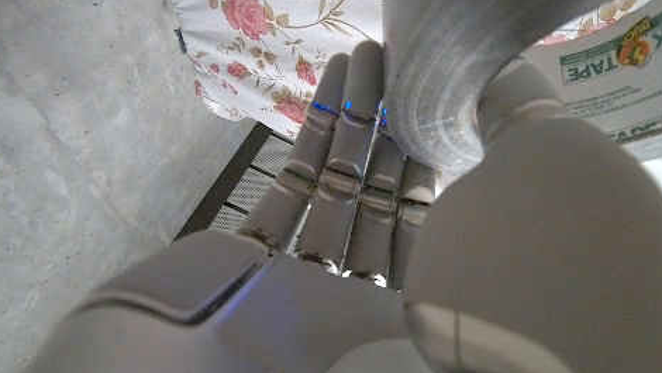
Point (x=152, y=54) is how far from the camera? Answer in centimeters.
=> 82.0 cm.
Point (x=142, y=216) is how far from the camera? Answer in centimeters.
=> 103.5 cm.
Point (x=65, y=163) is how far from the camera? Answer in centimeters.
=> 72.6 cm.
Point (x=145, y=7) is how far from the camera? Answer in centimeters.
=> 75.3 cm.
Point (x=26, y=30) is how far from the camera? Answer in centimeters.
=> 57.2 cm.
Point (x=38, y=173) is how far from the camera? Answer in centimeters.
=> 68.2 cm.
